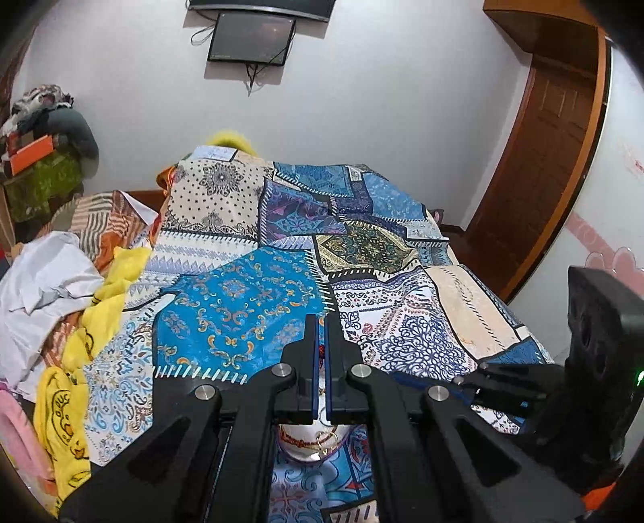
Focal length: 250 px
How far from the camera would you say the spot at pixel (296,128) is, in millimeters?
1273 mm
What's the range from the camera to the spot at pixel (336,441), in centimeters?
17.5 cm
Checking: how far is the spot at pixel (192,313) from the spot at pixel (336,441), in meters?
0.203 m
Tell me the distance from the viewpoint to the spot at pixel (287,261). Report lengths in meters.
0.416 m
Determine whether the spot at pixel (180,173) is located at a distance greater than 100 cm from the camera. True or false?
false
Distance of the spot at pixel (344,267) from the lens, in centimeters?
42.1 cm
